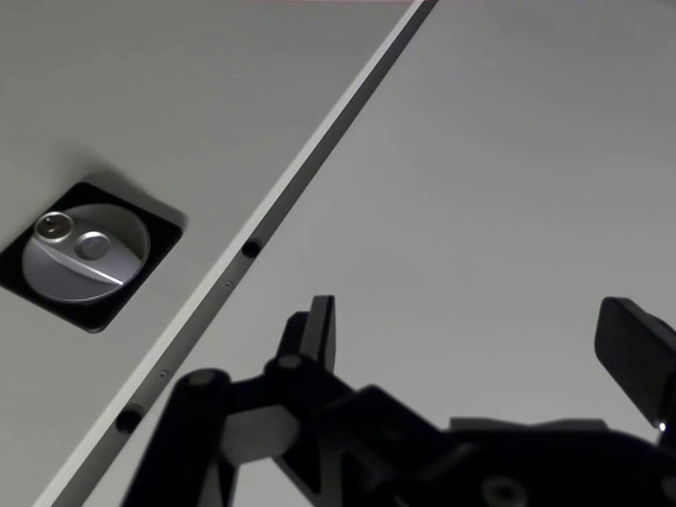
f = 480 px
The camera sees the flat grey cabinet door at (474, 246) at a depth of 41.2 cm.
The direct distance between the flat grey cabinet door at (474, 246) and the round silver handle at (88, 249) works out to 29.7 cm.
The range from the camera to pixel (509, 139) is 48.0 cm.
